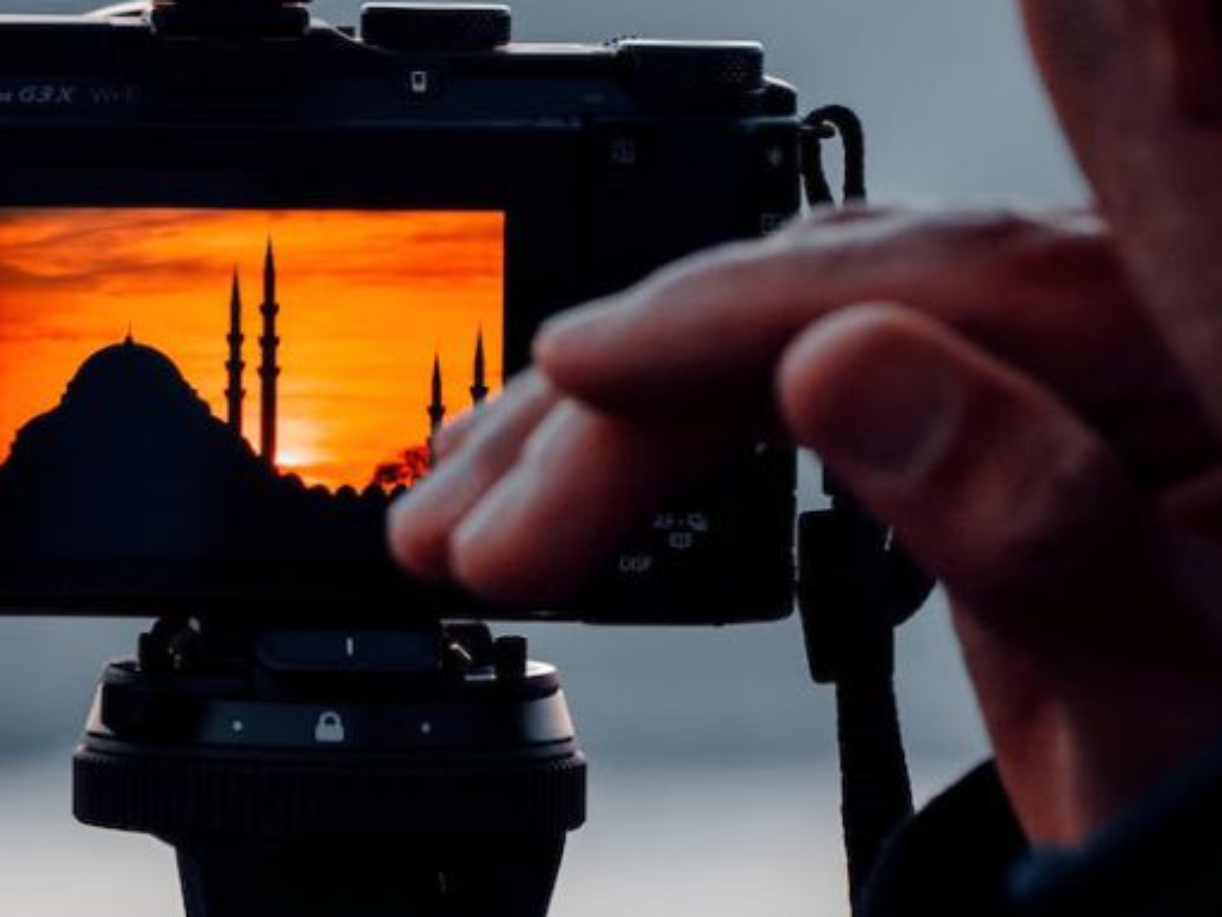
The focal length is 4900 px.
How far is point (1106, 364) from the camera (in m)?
0.413
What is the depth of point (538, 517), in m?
0.416
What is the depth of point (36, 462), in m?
0.642
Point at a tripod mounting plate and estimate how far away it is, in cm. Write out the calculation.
Pixel: (342, 801)
Edges: (82, 748), (562, 841)
Size in the image = √((562 − 82)² + (841 − 748)²) = 489 px
Real size ≈ 6.3 cm
Distance = focal length × real size ÷ size in the image = 4900 × 6.3 ÷ 489 = 63.1 cm
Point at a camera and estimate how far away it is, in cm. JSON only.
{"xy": [263, 239], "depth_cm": 63.6}
